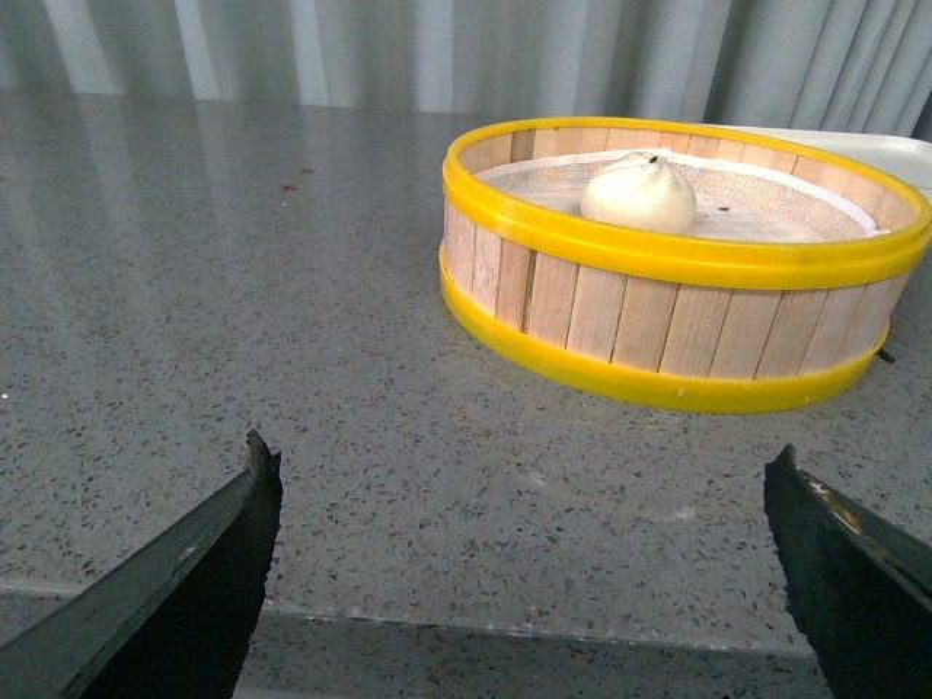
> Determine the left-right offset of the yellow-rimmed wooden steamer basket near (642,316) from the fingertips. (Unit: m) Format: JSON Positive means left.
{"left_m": -0.054}
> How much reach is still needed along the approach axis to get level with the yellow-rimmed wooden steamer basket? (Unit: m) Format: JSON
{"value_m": 0.108}
